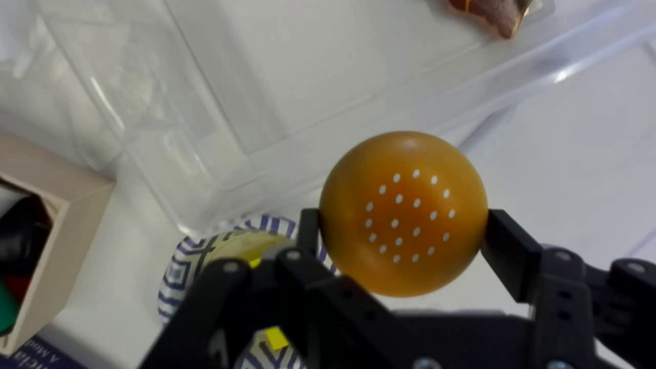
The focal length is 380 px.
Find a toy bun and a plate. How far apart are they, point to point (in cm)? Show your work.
Toy bun: at (403, 215), depth: about 14.1 cm
Plate: at (174, 280), depth: about 29.3 cm
Difference in the image plane: about 16.2 cm
Depth difference = 29.3 - 14.1 = 15.2 cm
Straight-line distance = sqrt(difference in the image plane^2 + depth difference^2) = sqrt(16.2^2 + 15.2^2) = 22.2 cm
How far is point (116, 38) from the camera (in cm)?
27.5
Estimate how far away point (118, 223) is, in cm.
31.7
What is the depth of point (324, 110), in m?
0.30
